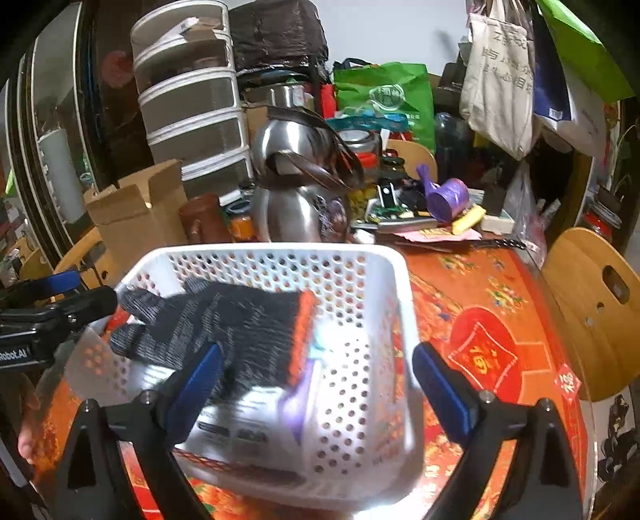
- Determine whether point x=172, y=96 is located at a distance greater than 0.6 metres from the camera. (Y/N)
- N
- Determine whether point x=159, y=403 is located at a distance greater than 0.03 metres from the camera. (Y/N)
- Y
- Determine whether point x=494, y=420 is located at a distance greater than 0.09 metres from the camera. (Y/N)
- N
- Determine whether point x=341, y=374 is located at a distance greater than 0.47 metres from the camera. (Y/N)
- N
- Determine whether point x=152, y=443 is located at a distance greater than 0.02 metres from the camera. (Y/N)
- Y
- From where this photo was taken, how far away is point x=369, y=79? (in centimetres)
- 67.1 centimetres
